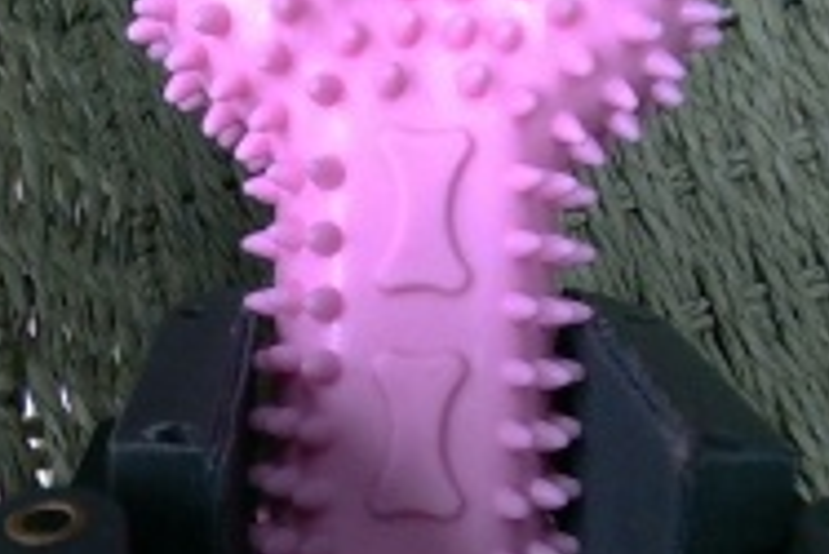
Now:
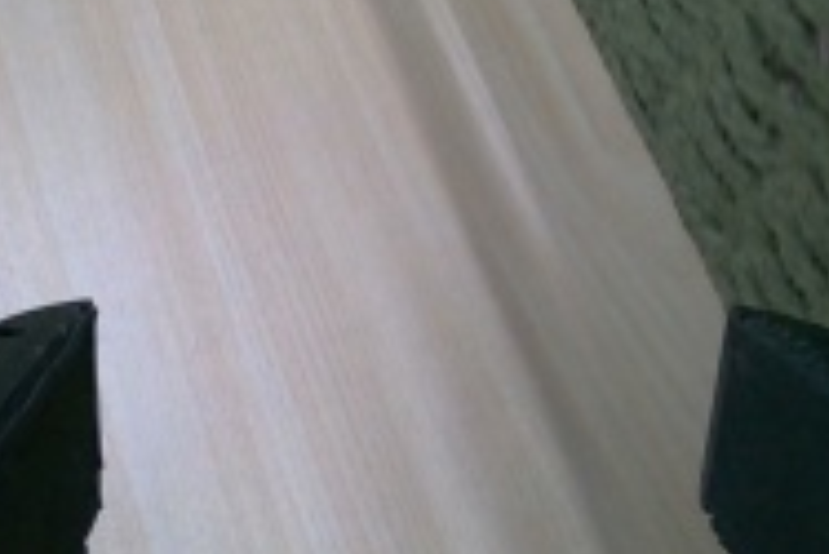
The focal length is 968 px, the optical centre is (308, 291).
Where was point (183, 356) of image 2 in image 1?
out of view
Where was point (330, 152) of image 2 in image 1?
out of view
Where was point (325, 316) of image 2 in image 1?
out of view
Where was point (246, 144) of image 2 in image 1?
out of view
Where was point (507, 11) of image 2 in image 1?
hidden
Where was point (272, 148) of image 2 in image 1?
out of view
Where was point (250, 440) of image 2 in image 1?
out of view
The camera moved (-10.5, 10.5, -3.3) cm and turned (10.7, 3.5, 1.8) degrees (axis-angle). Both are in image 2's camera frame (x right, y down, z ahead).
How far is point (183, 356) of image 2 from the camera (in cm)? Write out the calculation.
Match in image 1: out of view, so can't triangulate
Depth ≈ 21.5 cm
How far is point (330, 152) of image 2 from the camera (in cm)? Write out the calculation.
Match in image 1: out of view, so can't triangulate
Depth ≈ 22.3 cm
